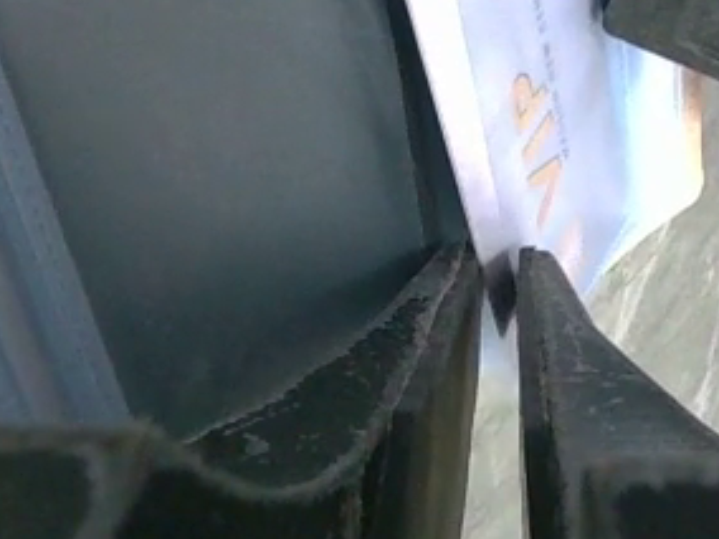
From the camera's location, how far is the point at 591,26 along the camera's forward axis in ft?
0.53

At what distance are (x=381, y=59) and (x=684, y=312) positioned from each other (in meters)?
0.14

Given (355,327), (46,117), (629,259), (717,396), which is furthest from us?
(717,396)

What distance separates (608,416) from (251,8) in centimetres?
6.6

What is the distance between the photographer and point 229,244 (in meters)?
0.13

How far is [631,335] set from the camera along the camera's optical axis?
22.3 centimetres

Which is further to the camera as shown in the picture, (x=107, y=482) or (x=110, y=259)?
(x=110, y=259)

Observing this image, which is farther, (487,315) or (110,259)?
(487,315)

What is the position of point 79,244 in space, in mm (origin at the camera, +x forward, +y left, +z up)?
(114, 30, 3)

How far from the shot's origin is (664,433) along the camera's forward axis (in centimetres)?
7.8

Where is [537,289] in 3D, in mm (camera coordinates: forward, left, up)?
(126, -23, -3)

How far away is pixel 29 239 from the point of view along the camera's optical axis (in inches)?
4.37

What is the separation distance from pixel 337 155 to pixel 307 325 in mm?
23

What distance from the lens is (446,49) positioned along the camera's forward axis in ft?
0.43

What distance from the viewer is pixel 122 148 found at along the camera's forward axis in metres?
0.11

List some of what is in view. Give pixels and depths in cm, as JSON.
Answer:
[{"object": "white card", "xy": [545, 61], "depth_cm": 15.2}]

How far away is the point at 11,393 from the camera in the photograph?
0.387 feet

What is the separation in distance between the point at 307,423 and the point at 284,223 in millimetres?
50
